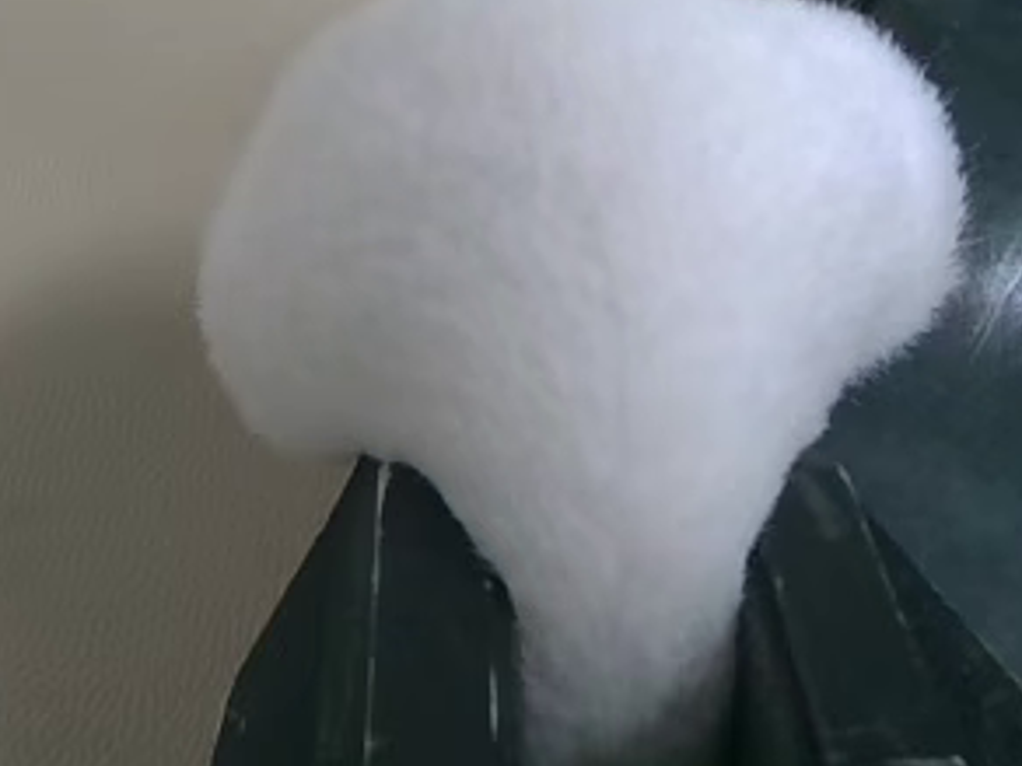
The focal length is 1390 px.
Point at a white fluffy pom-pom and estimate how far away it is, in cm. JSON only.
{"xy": [568, 267], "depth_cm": 6.9}
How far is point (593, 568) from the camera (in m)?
0.068
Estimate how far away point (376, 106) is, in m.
0.072
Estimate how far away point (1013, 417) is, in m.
0.112
